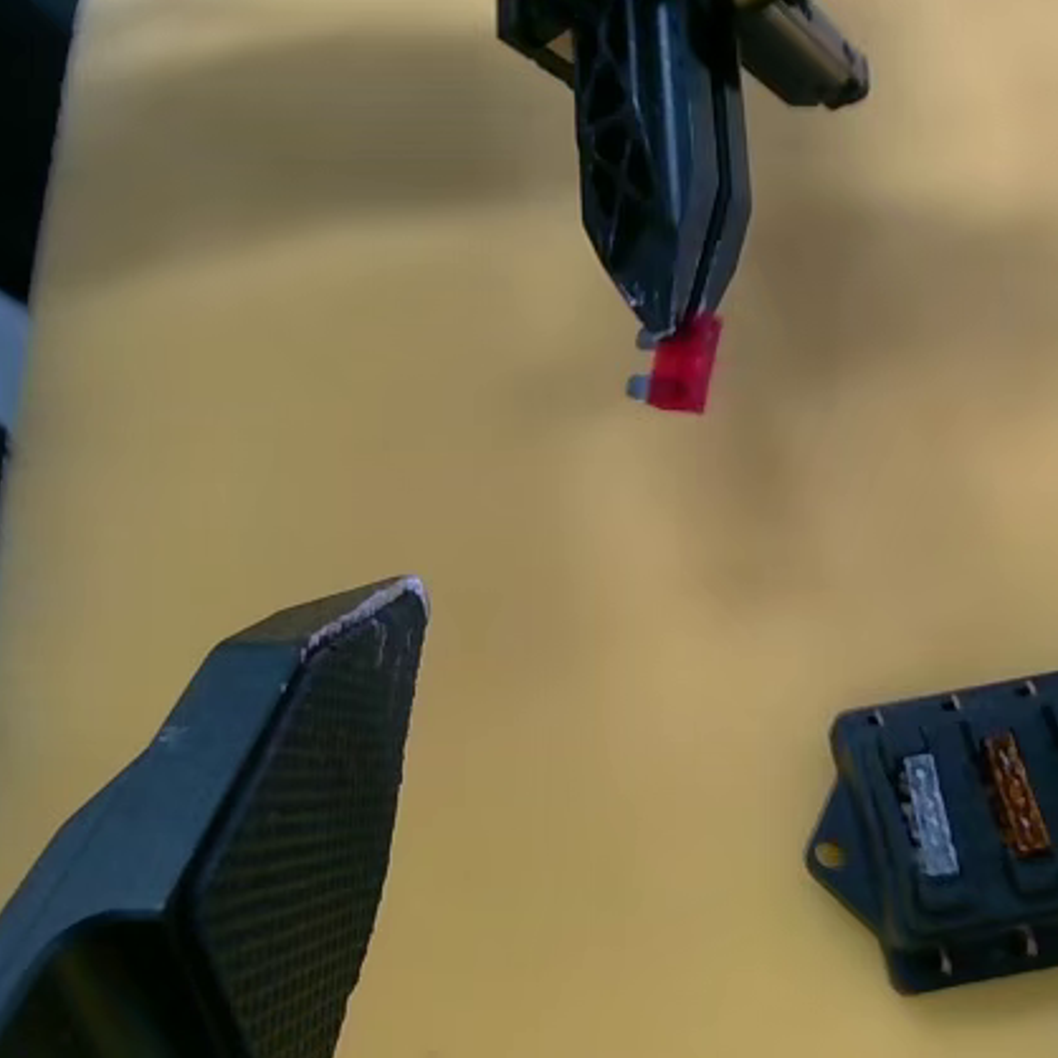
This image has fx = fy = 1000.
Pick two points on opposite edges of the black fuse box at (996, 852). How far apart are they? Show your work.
Physical size ≈ 5.1 cm
Opposite edges: (965, 690), (1020, 970)
Size in pixels = √((1020 - 965)² + (970 - 690)²) = 285 px
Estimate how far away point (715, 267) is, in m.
0.193
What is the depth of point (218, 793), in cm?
6.2
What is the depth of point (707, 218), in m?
0.190
